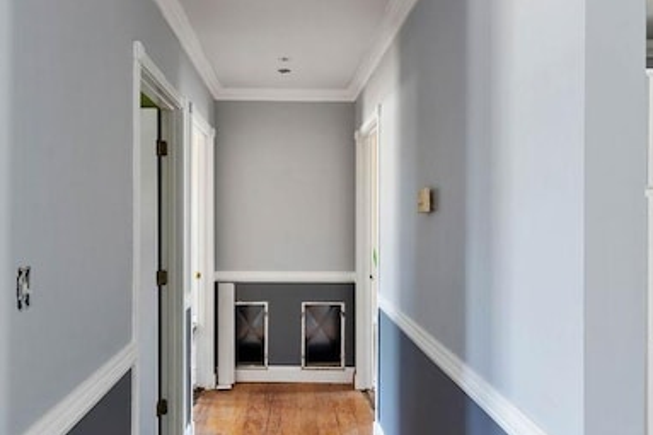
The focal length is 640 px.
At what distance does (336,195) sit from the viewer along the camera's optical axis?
5.41 metres

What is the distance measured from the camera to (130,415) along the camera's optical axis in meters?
2.35

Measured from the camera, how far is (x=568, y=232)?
137 centimetres

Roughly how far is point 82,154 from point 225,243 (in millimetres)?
3548

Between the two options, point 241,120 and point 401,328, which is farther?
point 241,120

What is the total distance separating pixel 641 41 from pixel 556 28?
0.18 metres

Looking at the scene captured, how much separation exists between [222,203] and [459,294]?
3.45 metres

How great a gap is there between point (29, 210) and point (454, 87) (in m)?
1.45

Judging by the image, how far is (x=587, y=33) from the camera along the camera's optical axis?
131 centimetres

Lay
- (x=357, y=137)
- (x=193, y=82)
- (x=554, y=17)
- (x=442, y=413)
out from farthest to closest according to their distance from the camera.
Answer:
(x=357, y=137) > (x=193, y=82) > (x=442, y=413) > (x=554, y=17)

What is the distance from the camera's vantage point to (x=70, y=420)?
64.1 inches

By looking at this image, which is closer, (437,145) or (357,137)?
(437,145)

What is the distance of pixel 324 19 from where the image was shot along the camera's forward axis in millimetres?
3389

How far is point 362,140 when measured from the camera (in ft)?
17.0

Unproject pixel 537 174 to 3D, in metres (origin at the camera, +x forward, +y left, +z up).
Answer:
(1.52, -0.49, 0.10)

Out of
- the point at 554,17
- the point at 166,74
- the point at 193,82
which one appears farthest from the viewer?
the point at 193,82

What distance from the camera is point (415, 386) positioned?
2873 millimetres

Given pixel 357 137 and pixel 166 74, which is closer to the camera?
pixel 166 74

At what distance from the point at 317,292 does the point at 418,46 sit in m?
2.94

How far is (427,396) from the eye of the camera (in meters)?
2.64

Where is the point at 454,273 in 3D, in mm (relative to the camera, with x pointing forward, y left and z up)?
(2231, -435, -193)

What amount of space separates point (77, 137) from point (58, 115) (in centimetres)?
16

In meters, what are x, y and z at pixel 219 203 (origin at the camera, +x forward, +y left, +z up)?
(5.32, 0.90, 0.11)
